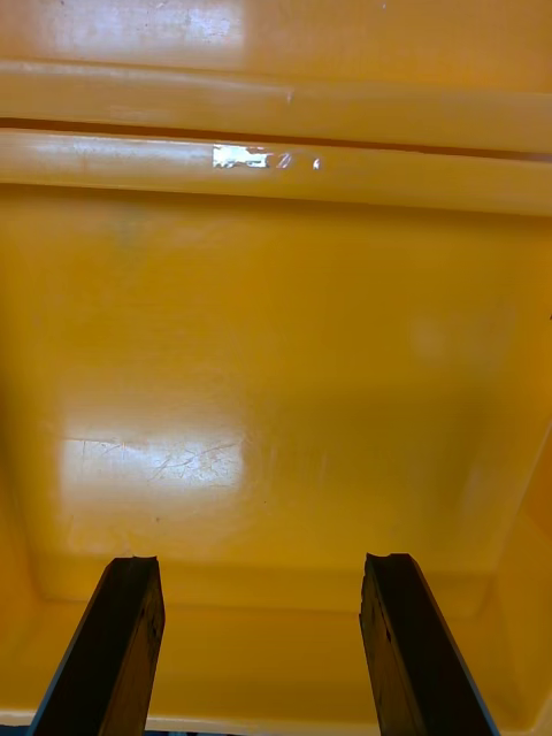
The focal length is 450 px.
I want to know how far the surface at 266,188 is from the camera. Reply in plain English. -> Seen from the camera, the surface at 266,188 lies at a depth of 13.4 cm.
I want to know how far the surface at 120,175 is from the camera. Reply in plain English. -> Seen from the camera, the surface at 120,175 lies at a depth of 13.3 cm.
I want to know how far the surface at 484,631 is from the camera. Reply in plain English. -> Seen from the camera, the surface at 484,631 lies at a depth of 29.3 cm.
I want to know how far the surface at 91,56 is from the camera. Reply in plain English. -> Seen from the camera, the surface at 91,56 lies at a depth of 17.4 cm.
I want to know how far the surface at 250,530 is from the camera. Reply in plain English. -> Seen from the camera, the surface at 250,530 lies at a depth of 27.4 cm.
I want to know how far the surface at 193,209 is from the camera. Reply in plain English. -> Seen from the camera, the surface at 193,209 lies at a depth of 19.8 cm.
